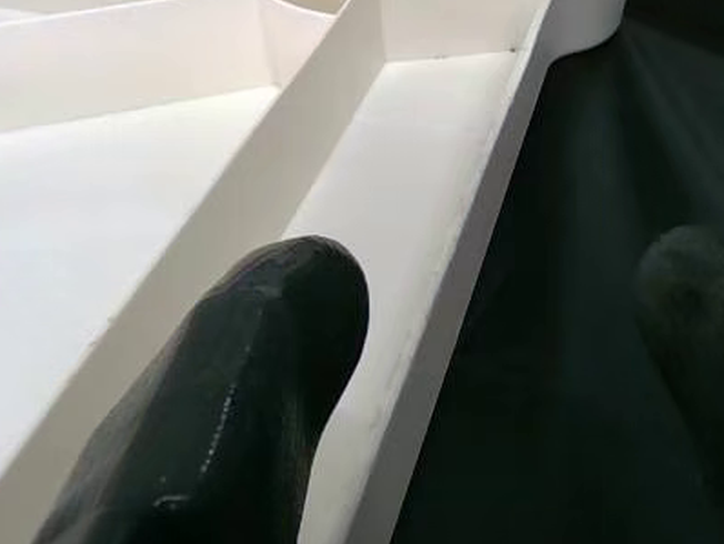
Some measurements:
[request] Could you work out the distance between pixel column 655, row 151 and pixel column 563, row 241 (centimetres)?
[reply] about 4.4 cm
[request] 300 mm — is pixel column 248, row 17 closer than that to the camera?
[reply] yep
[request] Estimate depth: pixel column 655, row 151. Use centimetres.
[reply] about 18.7 cm
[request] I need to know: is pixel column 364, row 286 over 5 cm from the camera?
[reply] yep
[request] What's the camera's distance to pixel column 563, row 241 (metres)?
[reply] about 0.168 m
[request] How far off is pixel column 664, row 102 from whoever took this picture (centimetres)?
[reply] about 20.1 cm
